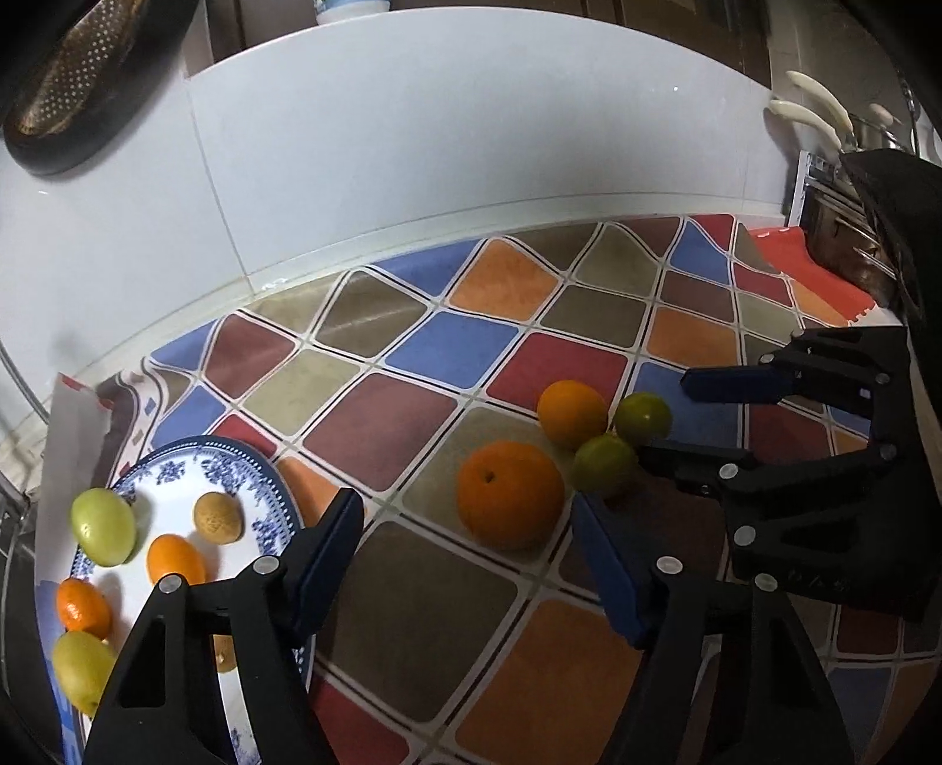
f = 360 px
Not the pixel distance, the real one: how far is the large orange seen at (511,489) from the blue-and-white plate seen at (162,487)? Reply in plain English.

Best guess: 218 millimeters.

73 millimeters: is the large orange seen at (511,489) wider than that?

no

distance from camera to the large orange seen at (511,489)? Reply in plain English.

Roughly 125 millimeters.

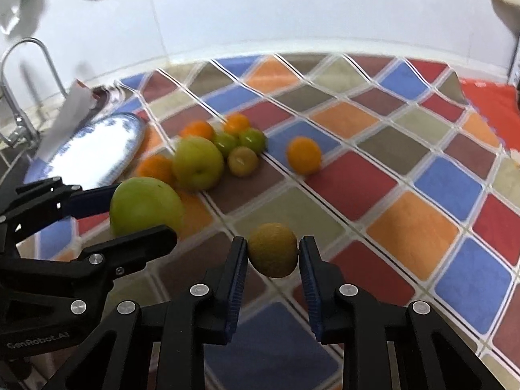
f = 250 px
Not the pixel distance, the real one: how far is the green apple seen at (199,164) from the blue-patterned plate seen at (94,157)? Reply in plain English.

Best guess: 220 millimeters.

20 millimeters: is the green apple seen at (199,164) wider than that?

yes

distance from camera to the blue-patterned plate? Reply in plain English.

Roughly 297 millimeters.

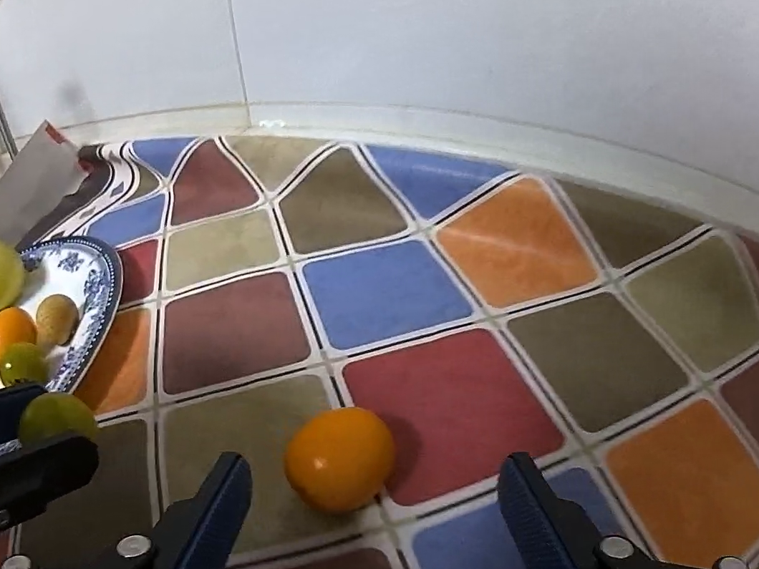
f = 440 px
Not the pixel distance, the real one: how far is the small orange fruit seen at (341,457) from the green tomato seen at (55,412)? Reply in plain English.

Best guess: 92 millimeters.

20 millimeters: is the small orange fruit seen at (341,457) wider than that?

yes

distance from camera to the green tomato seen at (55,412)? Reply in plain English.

Roughly 110 millimeters.

